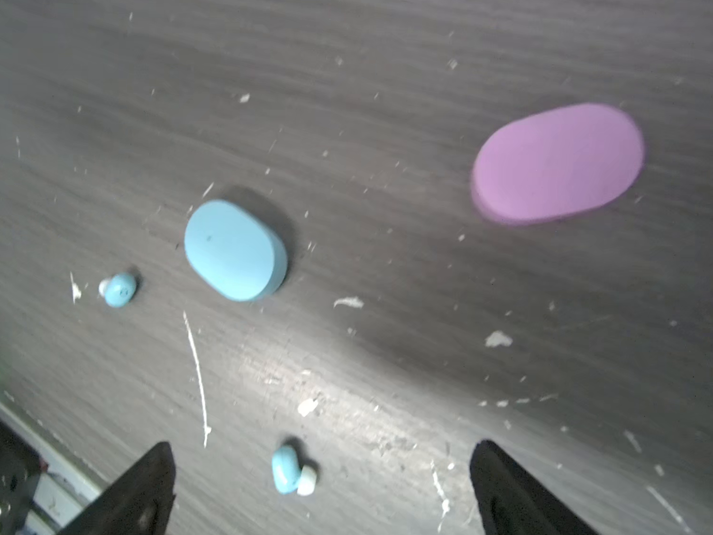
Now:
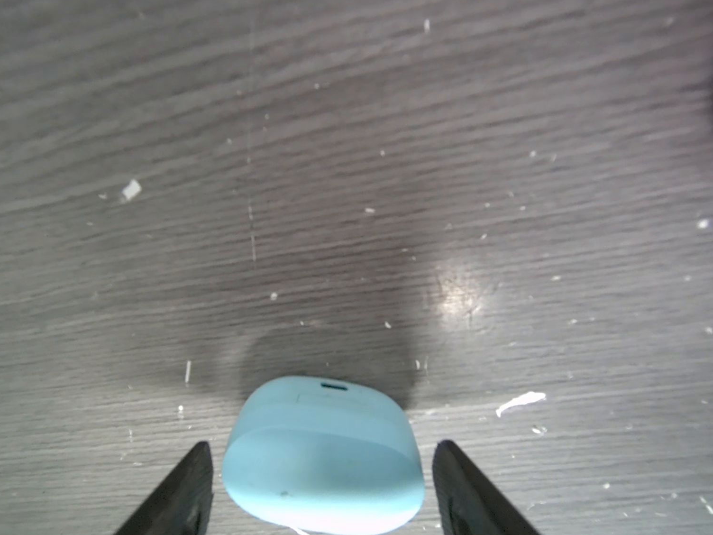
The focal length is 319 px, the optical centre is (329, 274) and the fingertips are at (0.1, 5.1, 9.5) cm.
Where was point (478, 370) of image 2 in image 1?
[336, 266]
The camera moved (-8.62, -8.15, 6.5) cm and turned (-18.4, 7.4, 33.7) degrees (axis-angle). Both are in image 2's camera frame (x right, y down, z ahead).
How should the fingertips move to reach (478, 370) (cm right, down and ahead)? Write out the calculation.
In image 1: (336, 266)
Lens distortion: small
Corrected for the turn = (336, 266) rotated by (18.4, -7.4, -33.7) degrees = (259, 174)
Disparity in x = 259 - 478 = -219 px
Pixels from centre = 259 - 329 = -70 px
Depth = (focal length × move right - pixels from centre × move ahead) / disparity = (319 × (-8.62) - (-70) × 6.5) / (-219) = (-2749.78 - (-455)) / (-219) = -2294.78 / (-219) = 10.5 cm
Right of the camera ≈ 4.9 cm
Down from the camera ≈ 2.9 cm
From the fingertips = (right, down, depth) - fingertips = (4.9, 2.9, 10.5) - (0.1, 5.1, 9.5) = (4.8, -2.2, 1.0) cm
Between the fingers? no
